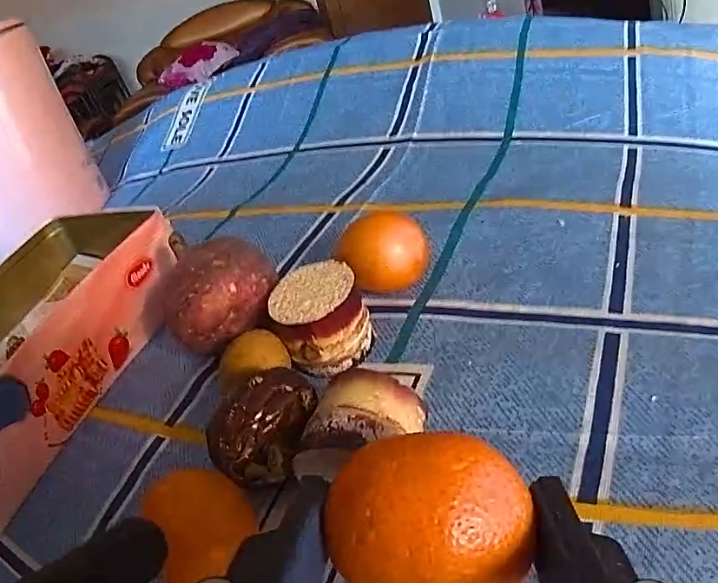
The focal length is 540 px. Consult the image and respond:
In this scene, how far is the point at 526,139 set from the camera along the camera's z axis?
1.004 ft

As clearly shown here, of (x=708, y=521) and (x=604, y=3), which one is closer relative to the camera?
(x=708, y=521)

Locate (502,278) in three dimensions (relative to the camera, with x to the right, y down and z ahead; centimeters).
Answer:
(5.8, -0.6, 21.3)

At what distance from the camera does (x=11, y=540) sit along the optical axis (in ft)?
0.57

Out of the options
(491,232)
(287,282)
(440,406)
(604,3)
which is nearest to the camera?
(440,406)

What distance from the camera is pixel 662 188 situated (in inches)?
9.21

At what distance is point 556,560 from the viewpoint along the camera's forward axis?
8.1cm

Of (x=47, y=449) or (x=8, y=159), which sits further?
(x=8, y=159)

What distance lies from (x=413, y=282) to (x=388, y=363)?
0.05m

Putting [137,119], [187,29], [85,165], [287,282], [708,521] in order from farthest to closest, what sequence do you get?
[187,29] → [137,119] → [85,165] → [287,282] → [708,521]

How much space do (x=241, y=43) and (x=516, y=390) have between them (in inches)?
145.59

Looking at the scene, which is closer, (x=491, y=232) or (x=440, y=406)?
(x=440, y=406)

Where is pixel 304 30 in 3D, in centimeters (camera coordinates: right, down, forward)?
(-40.7, -175.6, 327.8)

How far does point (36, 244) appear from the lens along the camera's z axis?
0.33m

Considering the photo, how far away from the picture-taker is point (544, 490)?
0.10 m

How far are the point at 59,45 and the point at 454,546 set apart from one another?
4.84m

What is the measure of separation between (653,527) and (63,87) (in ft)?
14.04

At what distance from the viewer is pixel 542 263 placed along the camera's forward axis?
215mm

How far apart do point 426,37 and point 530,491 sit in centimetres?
36.7

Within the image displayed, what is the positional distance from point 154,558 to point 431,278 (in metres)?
0.16

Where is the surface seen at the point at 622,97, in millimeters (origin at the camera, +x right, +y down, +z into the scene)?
(161, -128, 292)

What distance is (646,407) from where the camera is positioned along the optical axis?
0.14 meters

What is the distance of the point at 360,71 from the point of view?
39.3cm
